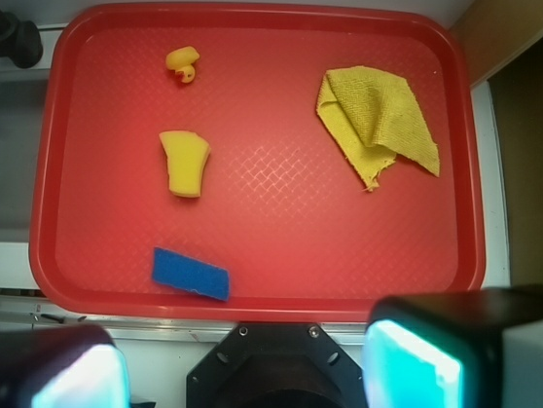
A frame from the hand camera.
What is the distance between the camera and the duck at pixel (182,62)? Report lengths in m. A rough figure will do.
0.30 m.

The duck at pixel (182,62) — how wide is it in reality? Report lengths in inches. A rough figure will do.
1 in.

